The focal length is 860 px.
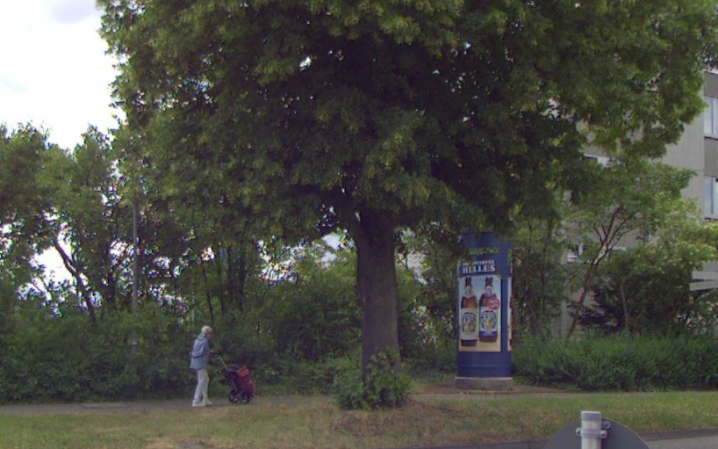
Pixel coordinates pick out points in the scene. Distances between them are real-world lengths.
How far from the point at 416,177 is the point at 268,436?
4252 millimetres

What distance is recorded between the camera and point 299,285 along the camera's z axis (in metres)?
21.5

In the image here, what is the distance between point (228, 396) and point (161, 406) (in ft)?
4.78

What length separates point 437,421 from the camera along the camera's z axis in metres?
13.2

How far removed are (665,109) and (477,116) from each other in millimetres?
4178

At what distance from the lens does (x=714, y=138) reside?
3948 cm

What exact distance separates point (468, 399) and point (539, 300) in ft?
56.8

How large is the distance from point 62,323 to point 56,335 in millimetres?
298

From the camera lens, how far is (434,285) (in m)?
29.9

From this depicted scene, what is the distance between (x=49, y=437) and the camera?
10070 mm

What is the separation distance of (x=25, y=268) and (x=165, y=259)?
133 inches

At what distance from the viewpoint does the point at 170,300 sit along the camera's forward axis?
2158 cm

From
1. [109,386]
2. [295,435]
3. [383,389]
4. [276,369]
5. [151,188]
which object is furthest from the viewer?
[276,369]

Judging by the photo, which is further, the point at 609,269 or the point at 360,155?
the point at 609,269

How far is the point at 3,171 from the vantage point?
56.5 ft

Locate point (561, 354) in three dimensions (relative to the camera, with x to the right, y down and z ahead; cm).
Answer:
(524, 330, 2347)

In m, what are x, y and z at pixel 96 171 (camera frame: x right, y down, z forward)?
(-6.07, -1.21, 19.61)

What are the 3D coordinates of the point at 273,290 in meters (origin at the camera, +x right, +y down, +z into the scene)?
(-2.24, 1.64, 22.48)

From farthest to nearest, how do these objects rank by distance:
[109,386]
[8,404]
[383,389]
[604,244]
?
[604,244], [109,386], [383,389], [8,404]

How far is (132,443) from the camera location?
401 inches

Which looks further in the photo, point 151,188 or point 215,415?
point 151,188

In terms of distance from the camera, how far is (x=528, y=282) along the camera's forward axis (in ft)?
101

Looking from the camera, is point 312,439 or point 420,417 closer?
point 312,439
